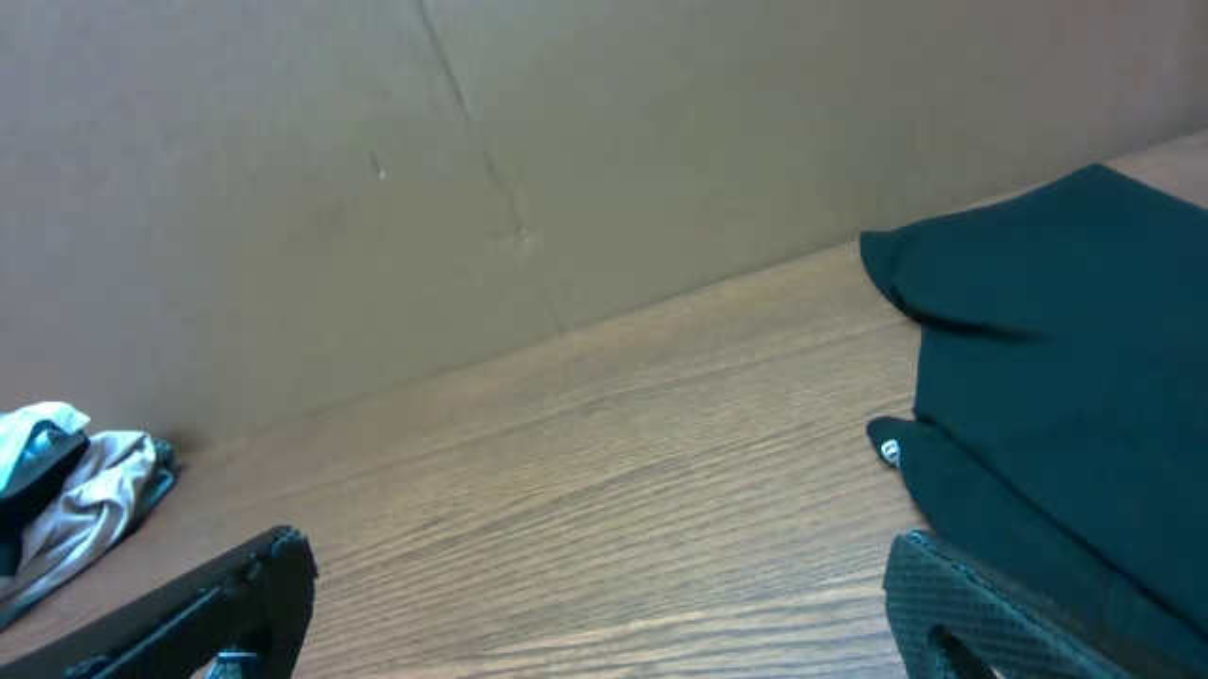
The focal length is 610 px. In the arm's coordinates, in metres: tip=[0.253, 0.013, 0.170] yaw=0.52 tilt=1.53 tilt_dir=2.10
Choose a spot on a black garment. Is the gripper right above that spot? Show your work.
Black garment: pixel (1050, 281)
Where the gripper would land: below the picture
Offset right in the picture ≈ 0.251 m
Offset up in the picture ≈ 0.303 m
Picture right, in the arm's axes = (cos(yaw), sin(yaw)) = (cos(0.52), sin(0.52)) = (0.868, 0.497)
Picture up, in the arm's axes = (-sin(yaw), cos(yaw)) = (-0.497, 0.868)
Move = offset right × picture right + offset up × picture up = 0.251 × (0.868, 0.497) + 0.303 × (-0.497, 0.868) = (0.067, 0.388) m
Goal = tip + move = (0.253, 0.013) + (0.067, 0.388) = (0.320, 0.401) m
Length of the move = √(0.067² + 0.388²) = 0.394 m
Lined up (within 0.02 m)? 0.394 ≥ 0.02, so no
